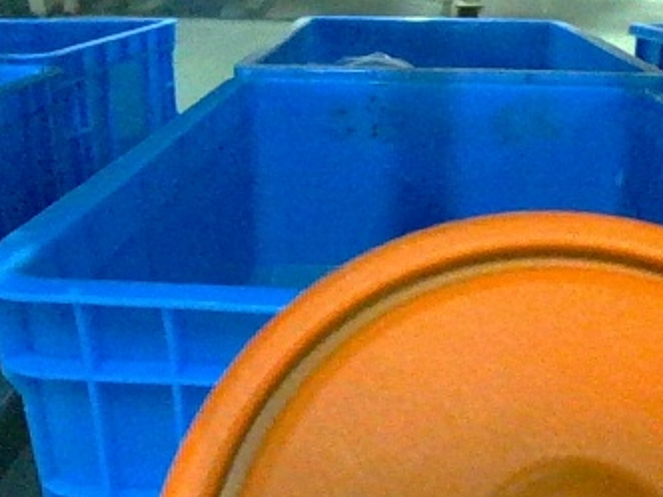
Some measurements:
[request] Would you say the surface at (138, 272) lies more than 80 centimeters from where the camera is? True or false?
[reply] False
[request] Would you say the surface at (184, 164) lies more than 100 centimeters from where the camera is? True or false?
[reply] False
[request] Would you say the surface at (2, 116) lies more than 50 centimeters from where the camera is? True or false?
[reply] True
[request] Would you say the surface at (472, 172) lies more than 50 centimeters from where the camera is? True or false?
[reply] True
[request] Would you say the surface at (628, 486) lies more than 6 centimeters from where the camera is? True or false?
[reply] True
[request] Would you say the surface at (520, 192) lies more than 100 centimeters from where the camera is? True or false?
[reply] False
